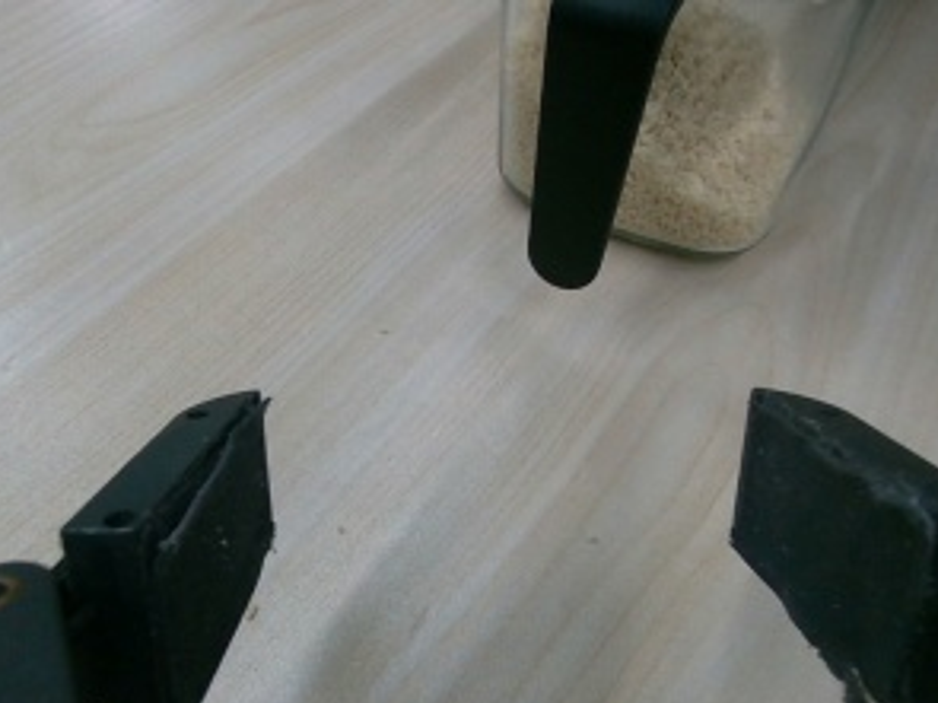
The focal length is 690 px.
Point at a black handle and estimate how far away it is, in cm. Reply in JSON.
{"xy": [608, 33], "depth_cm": 10.7}
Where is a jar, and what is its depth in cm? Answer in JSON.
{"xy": [697, 90], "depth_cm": 13.7}
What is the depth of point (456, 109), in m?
0.21
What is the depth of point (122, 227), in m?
0.19
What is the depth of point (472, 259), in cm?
17.6
